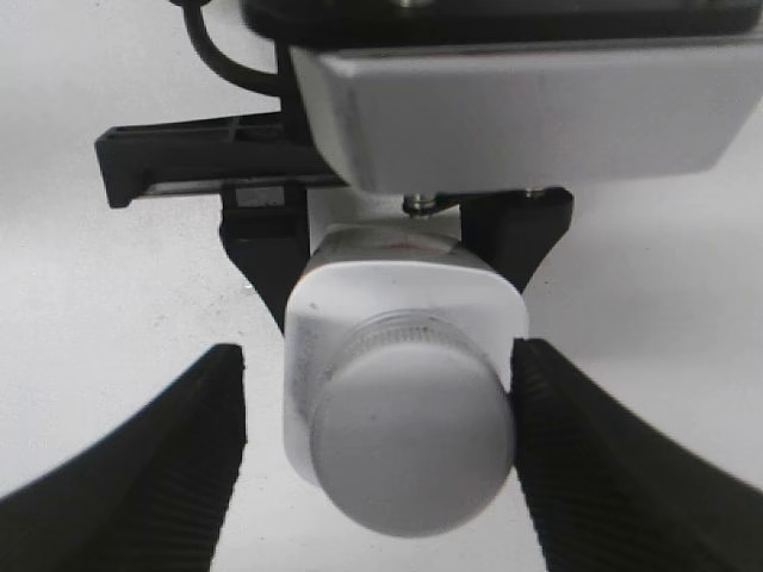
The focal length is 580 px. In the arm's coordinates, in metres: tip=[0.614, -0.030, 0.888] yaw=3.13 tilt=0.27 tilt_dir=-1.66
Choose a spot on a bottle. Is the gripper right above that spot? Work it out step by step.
Bottle: at (405, 298)
Where the gripper would land: (379, 386)
Gap right in the image: about 0.006 m
Gap up in the image: about 0.016 m
Image right, in the arm's axes = (cos(yaw), sin(yaw)) = (cos(3.13), sin(3.13)) = (-1.000, 0.012)
Image up, in the arm's axes = (-sin(yaw), cos(yaw)) = (-0.012, -1.000)
Move = gap right * image right + gap up * image up = 0.006 * (-1.000, 0.012) + 0.016 * (-0.012, -1.000) = (-0.006, -0.016) m
Target = tip + move = (0.614, -0.030) + (-0.006, -0.016) = (0.608, -0.046) m
Length of the move = sqrt((-0.006)^2 + (-0.016)^2) = 0.017 m
Lined up (within 0.02 m)? 0.017 < 0.02, so yes
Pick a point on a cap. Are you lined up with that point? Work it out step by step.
Cap: at (410, 446)
Where the gripper would land: (379, 386)
Gap right in the image: about 0.005 m
Gap up in the image: about -0.006 m
Image right, in the arm's axes = (cos(yaw), sin(yaw)) = (cos(3.13), sin(3.13)) = (-1.000, 0.012)
Image up, in the arm's axes = (-sin(yaw), cos(yaw)) = (-0.012, -1.000)
Move = gap right * image right + gap up * image up = 0.005 * (-1.000, 0.012) + (-0.006) * (-0.012, -1.000) = (-0.005, 0.006) m
Target = tip + move = (0.614, -0.030) + (-0.005, 0.006) = (0.609, -0.024) m
Length of the move = sqrt((-0.005)^2 + 0.006^2) = 0.008 m
Lined up (within 0.02 m)? 0.008 < 0.02, so yes
